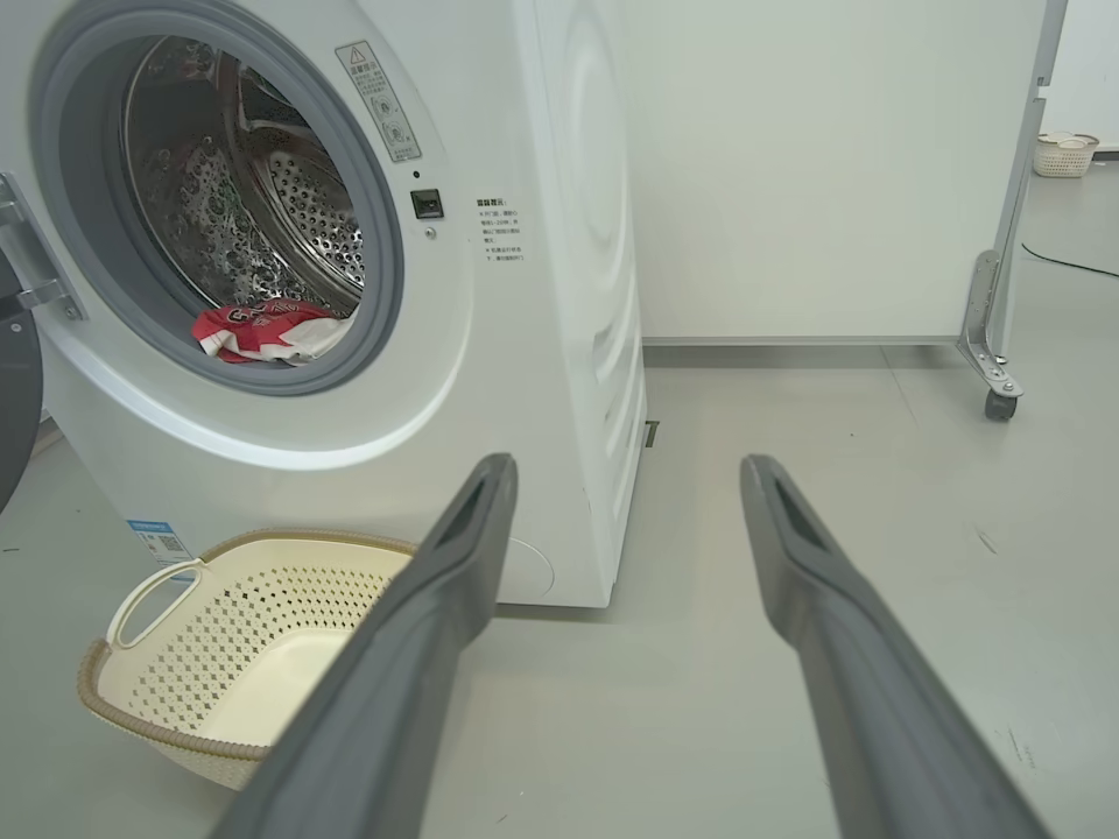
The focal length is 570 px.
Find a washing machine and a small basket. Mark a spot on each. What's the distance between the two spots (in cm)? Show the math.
Washing machine: at (153, 161), depth ≈ 53.5 cm
Small basket: at (204, 683), depth ≈ 58.5 cm
Offset across the image ≈ 52.0 cm
Depth offset = 58.5 - 53.5 = 5.0 cm
Total distance = sqrt(offset across the image^2 + depth offset^2) = sqrt(52.0^2 + 5.0^2) = 52.2 cm
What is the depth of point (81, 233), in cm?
47.7
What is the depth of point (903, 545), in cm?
68.5
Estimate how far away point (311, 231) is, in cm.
66.1
